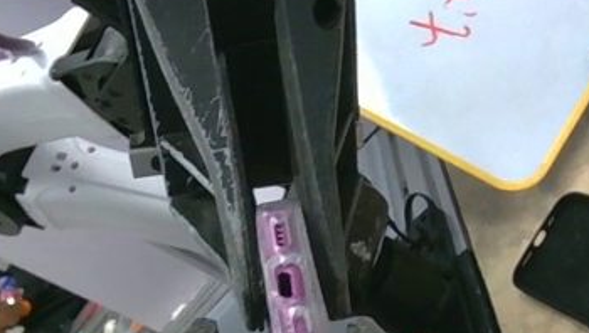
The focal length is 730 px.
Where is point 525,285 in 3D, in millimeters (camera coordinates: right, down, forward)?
(155, 80, 484)

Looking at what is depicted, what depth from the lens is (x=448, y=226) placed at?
60.3 cm

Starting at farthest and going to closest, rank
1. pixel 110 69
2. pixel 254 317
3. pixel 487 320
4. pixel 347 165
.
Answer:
pixel 487 320
pixel 110 69
pixel 347 165
pixel 254 317

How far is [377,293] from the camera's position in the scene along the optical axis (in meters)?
0.51

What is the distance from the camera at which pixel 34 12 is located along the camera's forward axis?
747 mm

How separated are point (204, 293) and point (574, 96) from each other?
65.7 cm

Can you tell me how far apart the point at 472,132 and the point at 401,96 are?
5.7 cm

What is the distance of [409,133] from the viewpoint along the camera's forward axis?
0.53 meters

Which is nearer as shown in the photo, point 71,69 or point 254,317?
point 254,317

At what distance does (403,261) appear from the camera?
1.703ft

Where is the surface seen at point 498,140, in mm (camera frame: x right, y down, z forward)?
(142, -17, 515)

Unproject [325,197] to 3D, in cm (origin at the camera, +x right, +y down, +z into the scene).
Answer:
(0.8, 0.8, 18.4)

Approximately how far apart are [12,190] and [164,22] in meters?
0.37

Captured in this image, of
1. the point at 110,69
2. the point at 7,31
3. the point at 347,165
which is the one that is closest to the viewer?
the point at 347,165

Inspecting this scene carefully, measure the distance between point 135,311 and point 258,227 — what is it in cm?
98.6

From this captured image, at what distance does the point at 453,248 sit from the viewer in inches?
22.79

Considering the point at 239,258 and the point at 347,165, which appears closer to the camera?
the point at 239,258

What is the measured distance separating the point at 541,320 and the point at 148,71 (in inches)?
13.12

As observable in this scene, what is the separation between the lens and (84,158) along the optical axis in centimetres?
52.2

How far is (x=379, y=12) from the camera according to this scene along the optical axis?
551 mm

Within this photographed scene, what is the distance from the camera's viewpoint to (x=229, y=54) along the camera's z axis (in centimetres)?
22.6

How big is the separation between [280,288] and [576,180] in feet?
1.35

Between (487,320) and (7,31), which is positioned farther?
(7,31)
